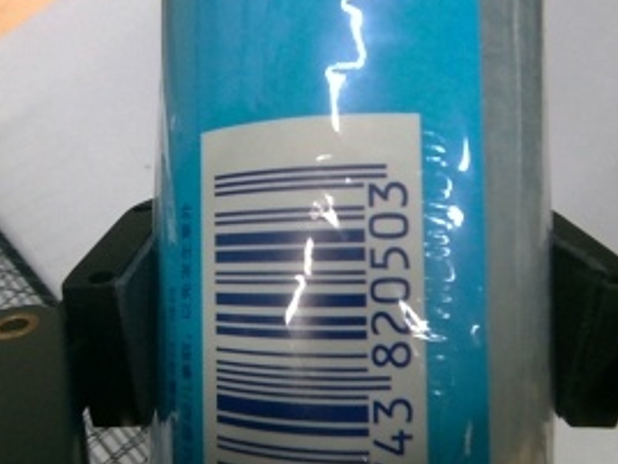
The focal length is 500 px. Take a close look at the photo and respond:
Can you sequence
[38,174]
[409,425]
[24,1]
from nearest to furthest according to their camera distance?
1. [409,425]
2. [38,174]
3. [24,1]

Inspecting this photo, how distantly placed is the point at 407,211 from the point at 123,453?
0.839 ft

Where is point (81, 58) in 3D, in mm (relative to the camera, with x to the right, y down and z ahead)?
(-144, -110, 317)

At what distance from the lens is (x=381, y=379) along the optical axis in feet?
0.213

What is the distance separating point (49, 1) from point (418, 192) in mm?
351

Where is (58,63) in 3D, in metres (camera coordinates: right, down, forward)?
(-0.158, -0.106, 0.315)

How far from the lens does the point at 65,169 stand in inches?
11.80

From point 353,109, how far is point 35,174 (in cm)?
28.7

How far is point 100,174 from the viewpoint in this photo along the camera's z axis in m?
0.301

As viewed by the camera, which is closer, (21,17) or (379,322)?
(379,322)

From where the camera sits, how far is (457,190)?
67 millimetres

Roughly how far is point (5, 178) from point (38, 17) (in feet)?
0.362

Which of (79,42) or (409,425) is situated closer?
(409,425)

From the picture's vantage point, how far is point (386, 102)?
67mm

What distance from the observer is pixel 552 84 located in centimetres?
33.2

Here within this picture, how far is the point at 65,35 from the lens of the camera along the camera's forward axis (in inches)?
12.61

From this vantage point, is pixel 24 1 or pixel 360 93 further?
pixel 24 1

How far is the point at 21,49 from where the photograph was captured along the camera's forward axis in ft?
1.037

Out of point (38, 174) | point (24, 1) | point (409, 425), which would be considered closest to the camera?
point (409, 425)

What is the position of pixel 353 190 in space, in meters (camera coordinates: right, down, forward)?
(0.006, -0.005, 0.066)

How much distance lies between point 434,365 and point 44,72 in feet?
1.081

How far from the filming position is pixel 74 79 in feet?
1.029

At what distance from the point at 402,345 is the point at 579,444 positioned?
10.91 inches
